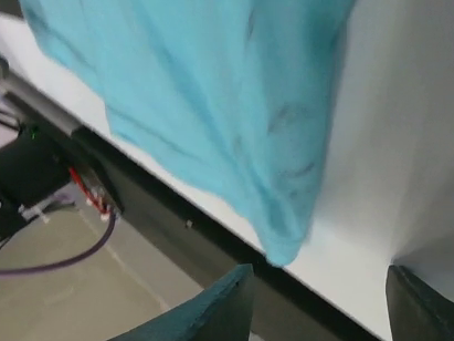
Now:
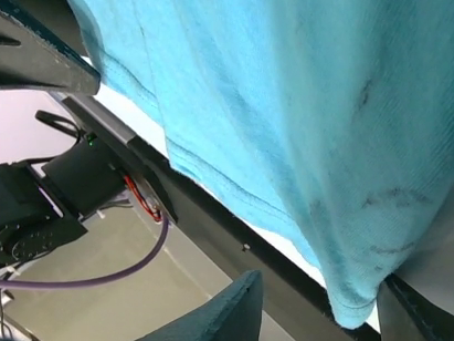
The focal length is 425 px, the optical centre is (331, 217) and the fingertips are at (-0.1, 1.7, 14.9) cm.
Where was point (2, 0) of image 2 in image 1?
out of view
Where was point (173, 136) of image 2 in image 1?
[112, 102]
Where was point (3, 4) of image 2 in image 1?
out of view
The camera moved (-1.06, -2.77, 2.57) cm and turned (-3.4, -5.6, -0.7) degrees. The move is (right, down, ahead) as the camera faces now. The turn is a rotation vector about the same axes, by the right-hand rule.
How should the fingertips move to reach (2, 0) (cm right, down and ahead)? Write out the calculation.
Match in image 1: out of view, so can't triangulate
Estimated depth ≈ 16.7 cm
Right of the camera ≈ -13.5 cm
Down from the camera ≈ -8.9 cm
From the fingertips = (right, down, depth) - fingertips = (-13.5, -8.9, 16.7) - (-0.1, 1.7, 14.9) = (-13.4, -10.6, 1.8) cm
Would closing now pinch that exact spot? no
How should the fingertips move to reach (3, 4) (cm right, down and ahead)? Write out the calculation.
Match in image 1: out of view, so can't triangulate
Estimated depth ≈ 16.7 cm
Right of the camera ≈ -13.5 cm
Down from the camera ≈ -8.7 cm
From the fingertips = (right, down, depth) - fingertips = (-13.5, -8.7, 16.7) - (-0.1, 1.7, 14.9) = (-13.4, -10.4, 1.8) cm
Would closing now pinch that exact spot? no
